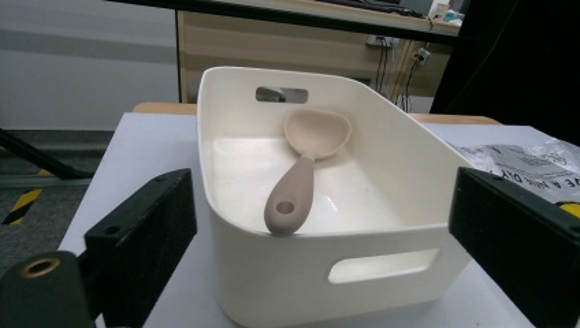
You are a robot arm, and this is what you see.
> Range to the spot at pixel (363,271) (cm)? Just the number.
24.4
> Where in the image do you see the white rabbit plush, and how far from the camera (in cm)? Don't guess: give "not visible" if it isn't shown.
not visible
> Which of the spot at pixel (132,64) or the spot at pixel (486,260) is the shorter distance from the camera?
spot at pixel (486,260)
